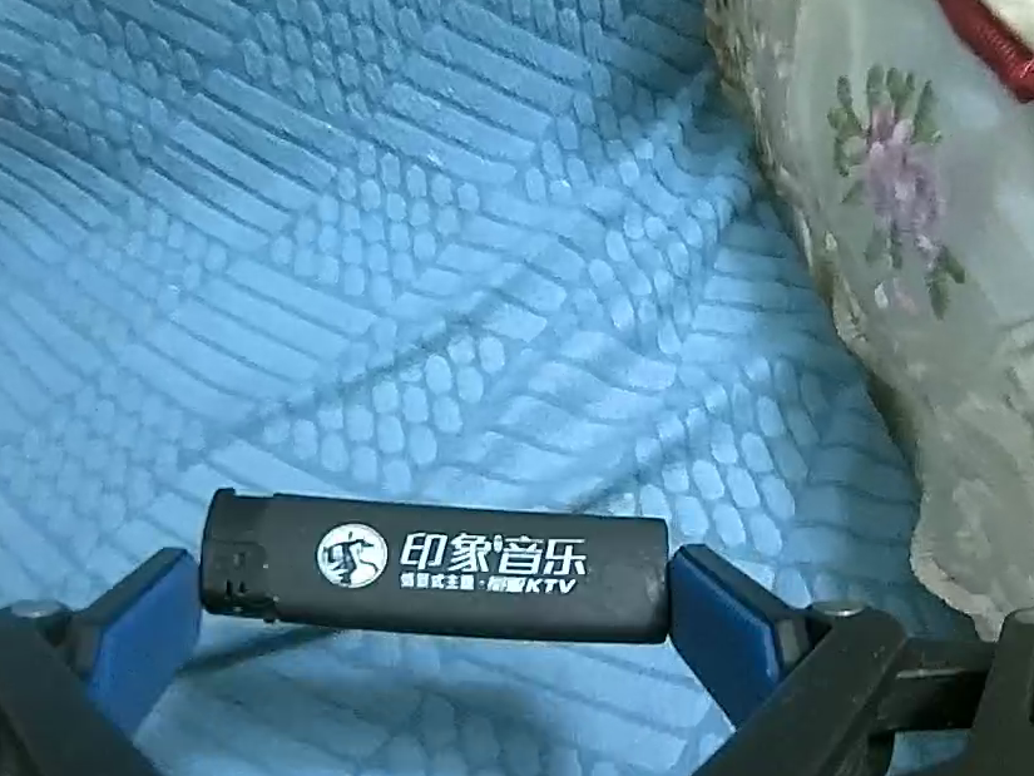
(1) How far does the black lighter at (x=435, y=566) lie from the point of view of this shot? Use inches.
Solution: 5.0 in
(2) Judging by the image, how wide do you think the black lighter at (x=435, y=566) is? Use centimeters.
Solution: 1.8 cm
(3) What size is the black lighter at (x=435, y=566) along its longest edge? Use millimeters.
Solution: 68 mm
